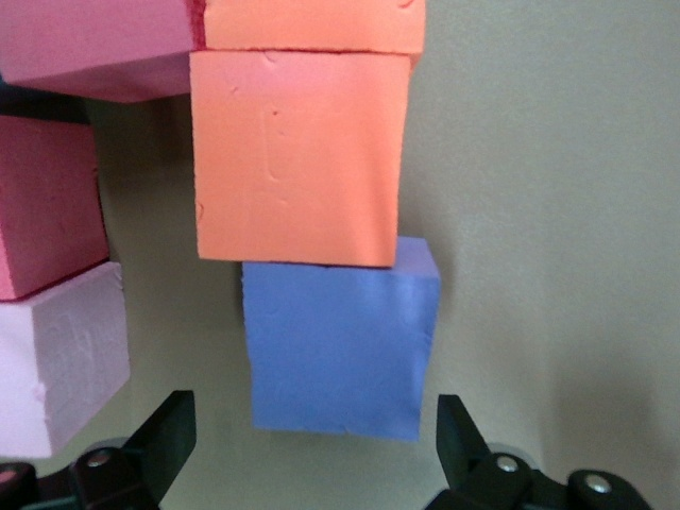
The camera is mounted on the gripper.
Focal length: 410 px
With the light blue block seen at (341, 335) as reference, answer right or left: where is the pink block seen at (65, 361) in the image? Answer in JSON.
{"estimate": "left"}
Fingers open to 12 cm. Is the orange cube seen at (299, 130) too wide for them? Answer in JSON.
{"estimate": false}
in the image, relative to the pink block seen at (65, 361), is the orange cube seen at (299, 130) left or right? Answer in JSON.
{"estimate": "right"}
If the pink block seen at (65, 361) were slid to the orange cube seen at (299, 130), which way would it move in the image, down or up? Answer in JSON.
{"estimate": "up"}
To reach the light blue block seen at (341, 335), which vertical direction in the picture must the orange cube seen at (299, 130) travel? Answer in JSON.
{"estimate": "down"}
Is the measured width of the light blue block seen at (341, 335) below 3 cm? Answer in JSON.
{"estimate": false}
